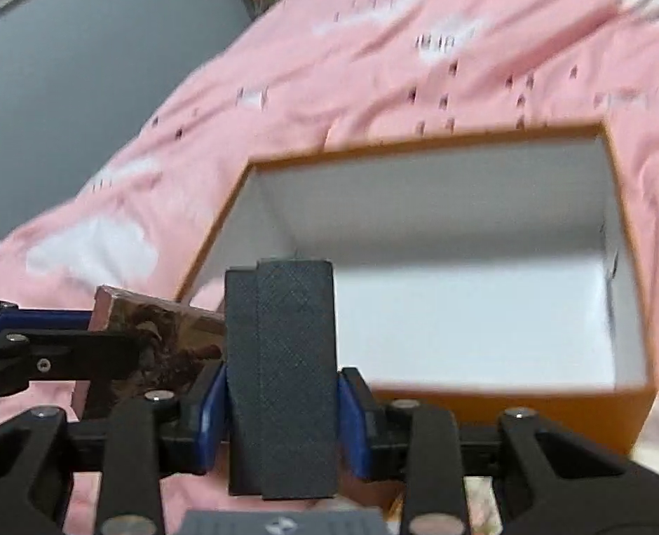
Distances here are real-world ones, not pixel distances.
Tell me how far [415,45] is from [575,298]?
500 millimetres

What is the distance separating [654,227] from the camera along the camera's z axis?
1.168 feet

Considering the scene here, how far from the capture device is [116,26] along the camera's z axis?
5.383 feet

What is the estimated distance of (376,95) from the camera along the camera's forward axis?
0.588 meters

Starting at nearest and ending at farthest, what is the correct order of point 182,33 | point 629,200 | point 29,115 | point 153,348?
1. point 153,348
2. point 629,200
3. point 29,115
4. point 182,33

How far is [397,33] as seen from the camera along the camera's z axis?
0.773 meters

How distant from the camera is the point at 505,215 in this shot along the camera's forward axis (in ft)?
1.390

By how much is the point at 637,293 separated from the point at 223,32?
2237 mm

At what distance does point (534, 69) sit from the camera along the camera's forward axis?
23.15 inches

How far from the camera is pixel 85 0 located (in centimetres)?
151.1

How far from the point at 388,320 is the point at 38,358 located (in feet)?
1.015

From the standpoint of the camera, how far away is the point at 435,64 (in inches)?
23.54

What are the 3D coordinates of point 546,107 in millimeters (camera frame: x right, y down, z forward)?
(244, -174, 530)

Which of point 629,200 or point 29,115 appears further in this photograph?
point 29,115

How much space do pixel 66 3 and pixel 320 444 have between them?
72.29 inches

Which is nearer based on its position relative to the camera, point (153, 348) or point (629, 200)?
point (153, 348)

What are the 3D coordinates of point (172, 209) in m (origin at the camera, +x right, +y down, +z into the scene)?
(-0.143, -0.053, 0.466)

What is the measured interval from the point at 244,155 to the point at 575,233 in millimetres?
328

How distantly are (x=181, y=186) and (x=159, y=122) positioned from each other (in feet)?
1.276

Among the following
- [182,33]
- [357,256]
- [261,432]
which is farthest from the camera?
[182,33]

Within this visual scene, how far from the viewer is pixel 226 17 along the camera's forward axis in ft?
6.985

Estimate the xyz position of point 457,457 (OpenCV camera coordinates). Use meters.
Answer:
(0.021, 0.030, 0.078)

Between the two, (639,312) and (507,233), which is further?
(507,233)
